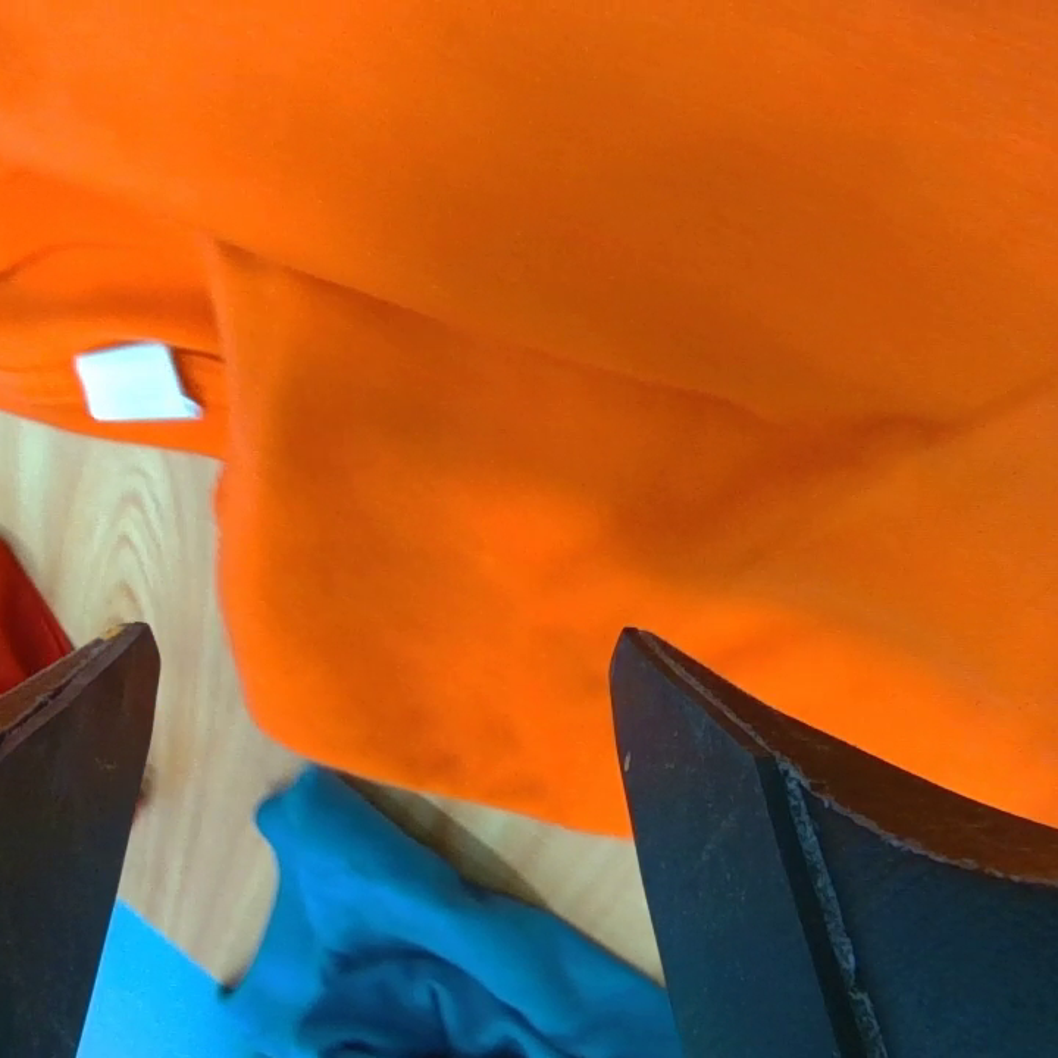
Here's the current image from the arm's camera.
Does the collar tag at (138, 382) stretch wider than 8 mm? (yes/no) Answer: Yes.
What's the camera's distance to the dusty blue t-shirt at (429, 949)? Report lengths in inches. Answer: About 10.6 in.
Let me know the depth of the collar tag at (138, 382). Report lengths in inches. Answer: Depth: 9.5 in.
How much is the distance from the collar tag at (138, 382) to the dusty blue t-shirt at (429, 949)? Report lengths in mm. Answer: Roughly 175 mm.
